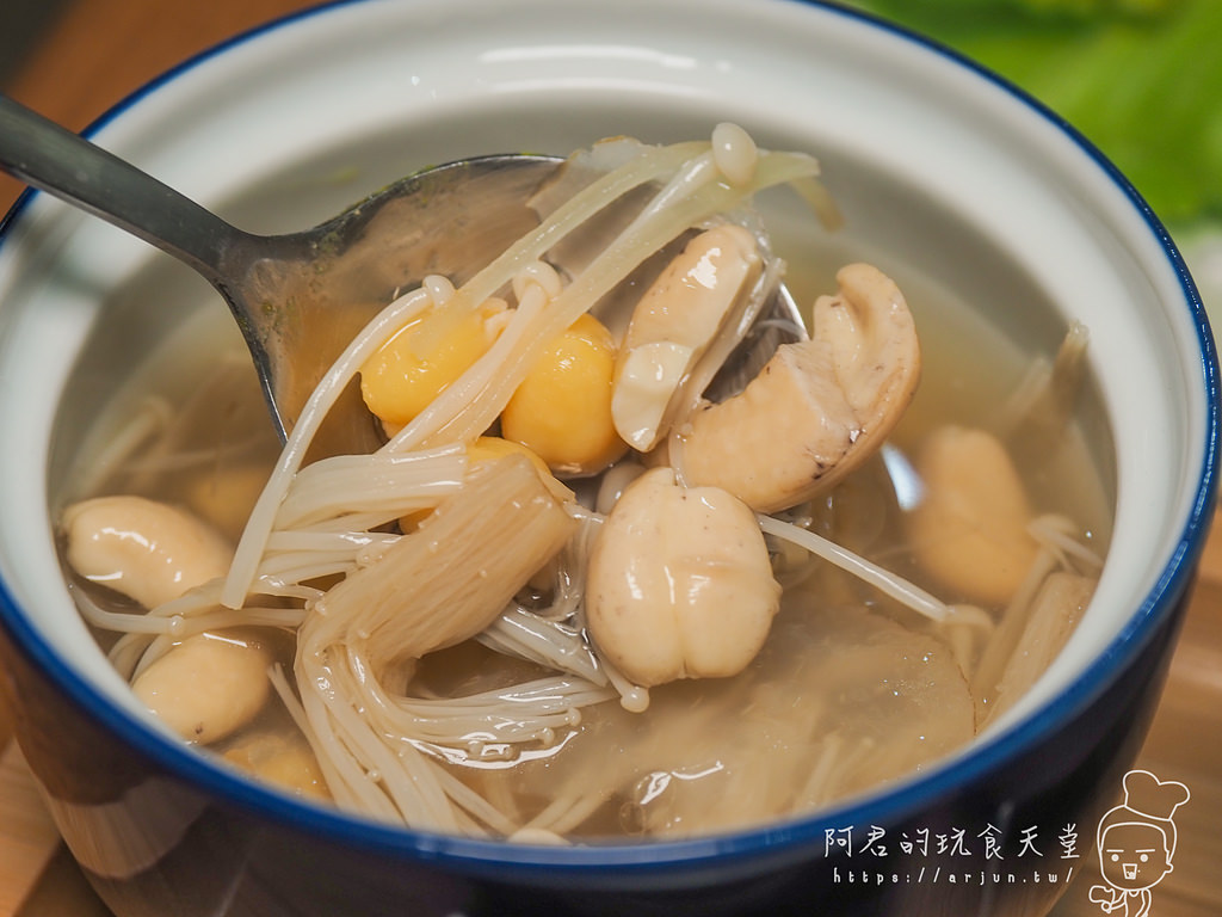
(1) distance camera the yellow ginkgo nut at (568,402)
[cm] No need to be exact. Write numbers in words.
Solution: seventeen centimetres
